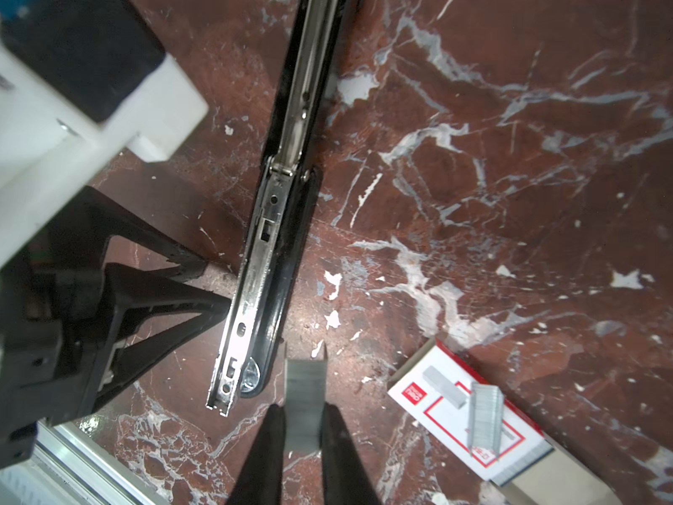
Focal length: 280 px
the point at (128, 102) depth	0.077 meters
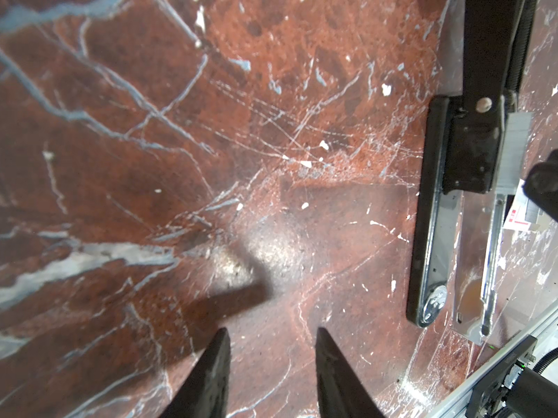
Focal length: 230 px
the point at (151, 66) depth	0.065 meters
